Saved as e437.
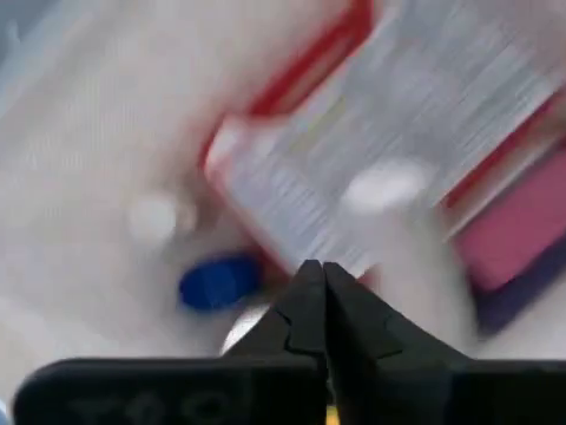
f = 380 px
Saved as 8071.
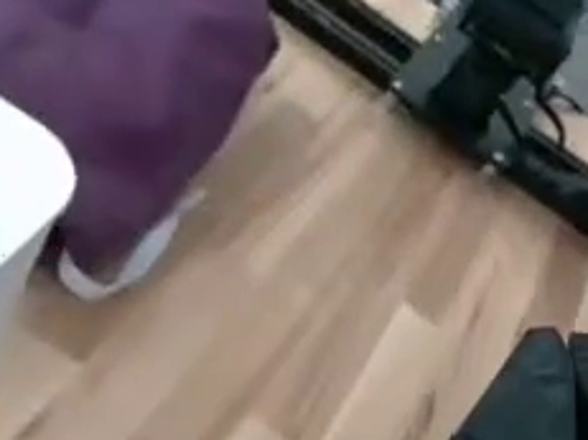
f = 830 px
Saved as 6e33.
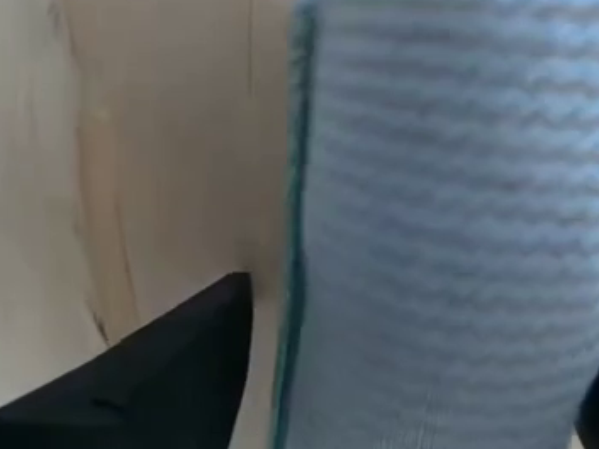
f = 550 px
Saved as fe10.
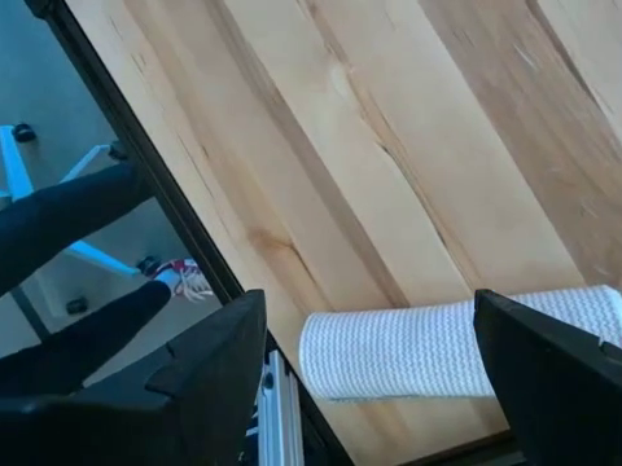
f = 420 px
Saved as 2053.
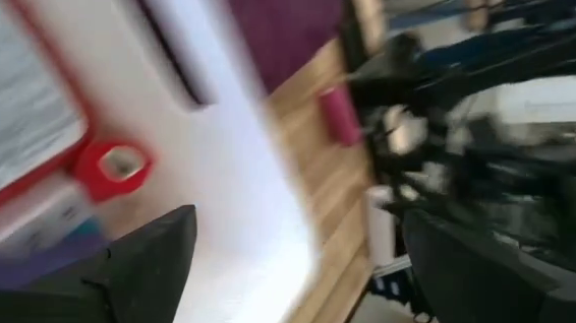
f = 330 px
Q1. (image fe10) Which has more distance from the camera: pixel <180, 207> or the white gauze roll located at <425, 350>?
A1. pixel <180, 207>

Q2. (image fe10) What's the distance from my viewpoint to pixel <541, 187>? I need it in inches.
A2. 8.2

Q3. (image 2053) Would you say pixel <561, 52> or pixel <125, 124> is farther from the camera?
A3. pixel <561, 52>

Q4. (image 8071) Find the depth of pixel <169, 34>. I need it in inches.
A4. 23.1

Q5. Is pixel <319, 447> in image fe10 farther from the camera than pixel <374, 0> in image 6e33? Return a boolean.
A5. true

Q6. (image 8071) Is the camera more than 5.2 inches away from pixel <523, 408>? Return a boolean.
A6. false

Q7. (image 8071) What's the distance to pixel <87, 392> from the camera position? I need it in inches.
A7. 18.8

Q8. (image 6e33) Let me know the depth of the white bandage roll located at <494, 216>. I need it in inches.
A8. 2.5

